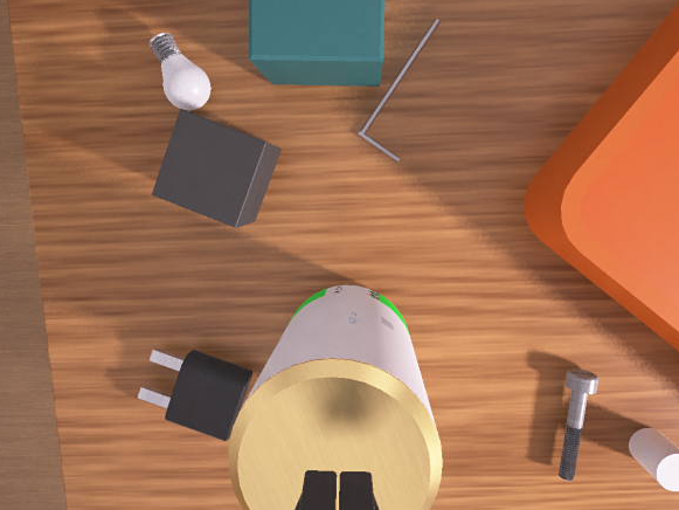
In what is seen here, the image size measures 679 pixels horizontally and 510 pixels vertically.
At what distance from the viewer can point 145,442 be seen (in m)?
0.287

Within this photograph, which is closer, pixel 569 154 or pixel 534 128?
pixel 569 154

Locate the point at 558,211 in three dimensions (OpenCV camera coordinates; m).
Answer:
(0.092, -0.018, 0.212)

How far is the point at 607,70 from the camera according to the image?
247mm

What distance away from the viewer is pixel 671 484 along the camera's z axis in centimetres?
24.6

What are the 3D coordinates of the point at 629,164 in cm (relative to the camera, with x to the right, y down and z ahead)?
(14.4, -4.5, 25.0)

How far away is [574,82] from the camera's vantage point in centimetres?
24.9

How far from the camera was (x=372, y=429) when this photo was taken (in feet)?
0.492

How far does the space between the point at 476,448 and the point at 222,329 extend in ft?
0.502

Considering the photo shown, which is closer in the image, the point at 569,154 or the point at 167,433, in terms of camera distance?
the point at 569,154

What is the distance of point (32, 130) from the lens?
0.266 m

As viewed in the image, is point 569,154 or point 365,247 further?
point 365,247

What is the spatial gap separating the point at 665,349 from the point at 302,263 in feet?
0.645

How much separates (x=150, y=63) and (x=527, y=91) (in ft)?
0.627

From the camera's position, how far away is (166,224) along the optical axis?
10.60 inches

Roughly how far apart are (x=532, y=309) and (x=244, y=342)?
0.506ft

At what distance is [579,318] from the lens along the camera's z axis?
0.868 feet
